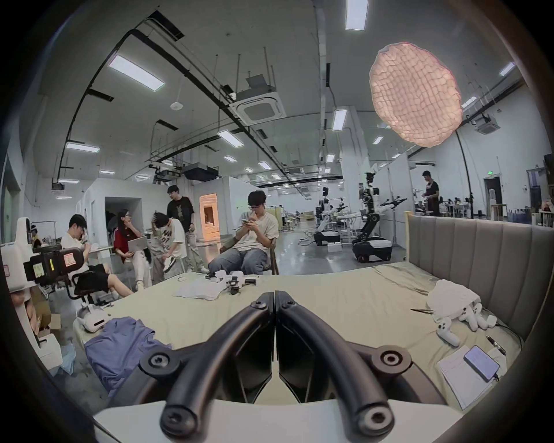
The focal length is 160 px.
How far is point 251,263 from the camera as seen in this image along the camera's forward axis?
4.647 feet

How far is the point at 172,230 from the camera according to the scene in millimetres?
2116

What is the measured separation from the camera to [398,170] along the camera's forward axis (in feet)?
8.136

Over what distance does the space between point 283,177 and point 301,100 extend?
13.418 ft

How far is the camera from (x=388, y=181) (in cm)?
301.9

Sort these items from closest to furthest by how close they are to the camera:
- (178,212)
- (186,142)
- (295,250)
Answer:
(178,212), (295,250), (186,142)

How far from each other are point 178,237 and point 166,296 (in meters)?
1.518

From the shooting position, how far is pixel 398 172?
246.7 cm

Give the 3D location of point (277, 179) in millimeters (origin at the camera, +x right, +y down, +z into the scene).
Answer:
(10, -2214, 8442)

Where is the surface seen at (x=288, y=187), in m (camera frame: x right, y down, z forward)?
(0.556, -1.725, 8.046)

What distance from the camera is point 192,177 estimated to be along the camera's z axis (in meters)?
6.939

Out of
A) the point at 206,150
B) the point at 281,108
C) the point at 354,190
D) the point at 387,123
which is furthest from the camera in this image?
the point at 206,150

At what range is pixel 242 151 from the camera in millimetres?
7647

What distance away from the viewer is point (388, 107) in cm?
95.4

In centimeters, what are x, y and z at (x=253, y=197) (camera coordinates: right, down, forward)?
(-26.3, -27.8, 181.4)

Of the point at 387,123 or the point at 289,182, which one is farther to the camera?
the point at 289,182

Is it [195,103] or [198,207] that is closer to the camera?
[195,103]

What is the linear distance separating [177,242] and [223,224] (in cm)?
550.9

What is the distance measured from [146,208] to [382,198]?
880.2cm

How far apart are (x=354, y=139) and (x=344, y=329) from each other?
678.3cm

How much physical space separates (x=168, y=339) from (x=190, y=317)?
188 millimetres

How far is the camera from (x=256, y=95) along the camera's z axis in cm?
262.2
